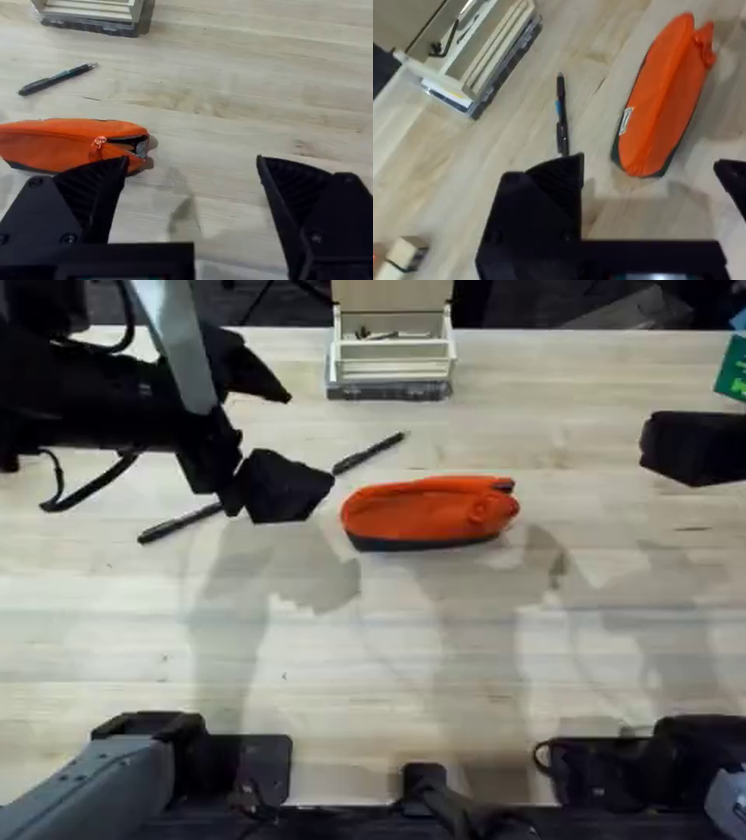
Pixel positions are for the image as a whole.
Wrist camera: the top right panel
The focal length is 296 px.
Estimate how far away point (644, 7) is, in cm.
45.9
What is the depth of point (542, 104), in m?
0.44
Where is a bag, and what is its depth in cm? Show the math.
Position in the image: (664, 97)
Edges: (630, 175), (694, 24)
Size in the image = √((694 - 630)² + (175 - 24)²) = 164 px
True size ≈ 19.2 cm
Distance from the camera = focal length × true size / size in the image = 296 × 19.2 / 164 = 34.7 cm
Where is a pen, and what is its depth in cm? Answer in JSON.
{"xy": [562, 113], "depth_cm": 42.7}
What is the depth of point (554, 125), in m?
0.43
